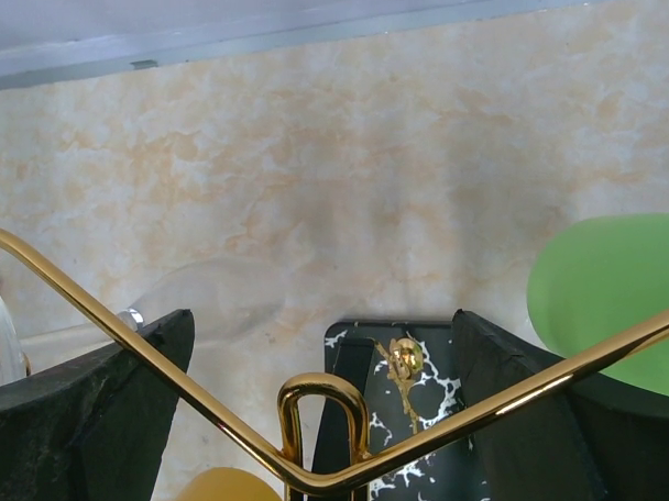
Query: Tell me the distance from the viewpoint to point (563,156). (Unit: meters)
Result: 0.328 meters
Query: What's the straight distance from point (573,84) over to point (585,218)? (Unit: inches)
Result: 4.0 inches
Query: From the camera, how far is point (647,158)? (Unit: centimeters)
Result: 31.4 centimeters
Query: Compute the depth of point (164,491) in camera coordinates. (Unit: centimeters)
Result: 42.0 centimeters
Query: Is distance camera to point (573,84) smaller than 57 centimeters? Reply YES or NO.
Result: YES
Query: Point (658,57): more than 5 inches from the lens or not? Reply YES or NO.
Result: YES
